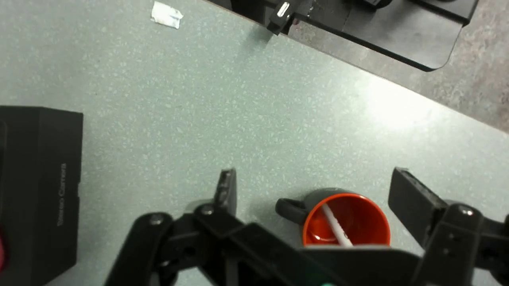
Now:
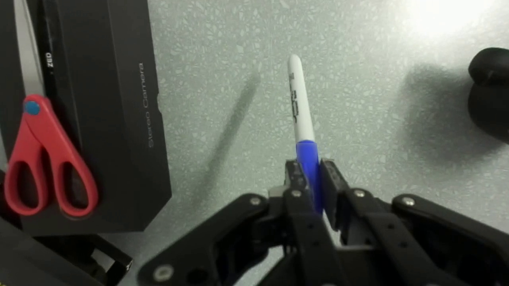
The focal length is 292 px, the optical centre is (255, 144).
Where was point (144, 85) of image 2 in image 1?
[64, 178]
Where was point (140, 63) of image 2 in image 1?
[63, 164]
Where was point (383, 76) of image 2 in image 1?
[247, 187]
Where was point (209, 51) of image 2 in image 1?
[122, 156]
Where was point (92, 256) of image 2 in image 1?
out of view
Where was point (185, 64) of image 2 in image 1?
[104, 163]
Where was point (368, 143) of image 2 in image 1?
hidden
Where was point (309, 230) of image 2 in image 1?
on the gripper
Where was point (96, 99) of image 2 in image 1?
[18, 190]
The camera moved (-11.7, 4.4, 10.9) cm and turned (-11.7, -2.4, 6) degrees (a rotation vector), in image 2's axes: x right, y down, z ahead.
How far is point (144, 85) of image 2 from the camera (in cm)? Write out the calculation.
Match in image 1: (64, 178)
Lens distortion: small
With the camera's turn undone = (64, 178) rotated by (11.7, 2.4, -6) degrees = (84, 137)
Parallax in x = 84 − 144 = -60 px
Pixels from centre = 84 − 255 = -171 px
Depth = (focal length × move right − pixels from centre × move ahead) ÷ parallax = (292 × (-11.7) − (-171) × 10.9) ÷ (-60) = (-3416.4 − (-1863.9)) ÷ (-60) = -1552.5 ÷ (-60) = 25.9 cm
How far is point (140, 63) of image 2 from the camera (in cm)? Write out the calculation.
Match in image 1: (63, 164)
Lens distortion: small
With the camera's turn undone = (63, 164) rotated by (11.7, 2.4, -6) degrees = (80, 123)
Parallax in x = 80 − 140 = -60 px
Pixels from centre = 80 − 255 = -175 px
Depth = (focal length × move right − pixels from centre × move ahead) ÷ parallax = (292 × (-11.7) − (-175) × 10.9) ÷ (-60) = (-3416.4 − (-1907.5)) ÷ (-60) = -1508.9 ÷ (-60) = 25.1 cm
